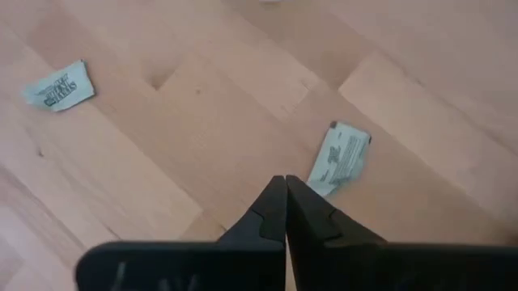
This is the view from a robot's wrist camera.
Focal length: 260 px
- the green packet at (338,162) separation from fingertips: 11.0cm
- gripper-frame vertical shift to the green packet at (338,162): down: 2.9cm
